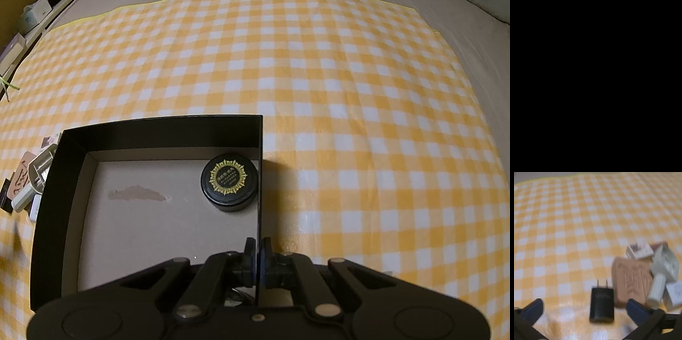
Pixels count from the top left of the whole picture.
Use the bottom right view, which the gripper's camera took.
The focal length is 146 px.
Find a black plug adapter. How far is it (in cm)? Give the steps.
Location: (602, 304)
Edges: (601, 322), (602, 286)
Size in pixels = √((602 - 601)² + (322 - 286)²) = 36 px
True size ≈ 4.7 cm
Distance = focal length · true size / size in pixels = 146 · 4.7 / 36 = 19.1 cm
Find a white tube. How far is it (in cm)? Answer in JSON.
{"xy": [656, 290], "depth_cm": 17.0}
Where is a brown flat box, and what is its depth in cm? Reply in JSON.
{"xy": [630, 279], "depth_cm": 19.4}
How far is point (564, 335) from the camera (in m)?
0.174
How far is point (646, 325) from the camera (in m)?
0.076
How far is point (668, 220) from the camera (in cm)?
29.2
